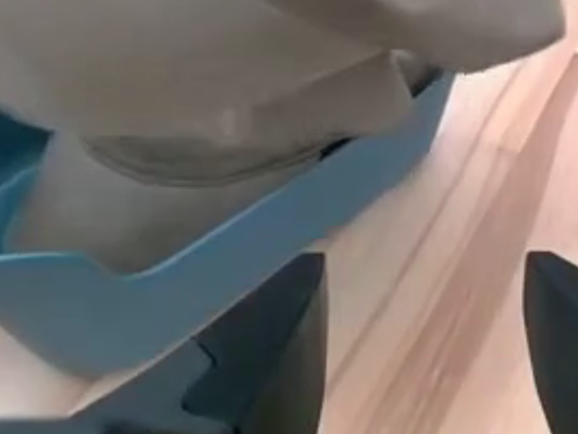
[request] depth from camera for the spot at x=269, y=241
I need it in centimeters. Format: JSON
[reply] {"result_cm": 31.1}
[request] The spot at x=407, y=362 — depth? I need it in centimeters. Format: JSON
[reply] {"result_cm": 31.4}
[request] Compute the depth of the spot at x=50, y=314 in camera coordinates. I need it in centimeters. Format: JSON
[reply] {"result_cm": 26.0}
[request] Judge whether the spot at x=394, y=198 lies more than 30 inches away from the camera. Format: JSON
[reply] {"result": false}
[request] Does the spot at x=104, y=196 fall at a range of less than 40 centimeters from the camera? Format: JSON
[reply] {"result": true}
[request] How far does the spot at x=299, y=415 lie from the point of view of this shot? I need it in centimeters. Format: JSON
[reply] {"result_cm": 8.6}
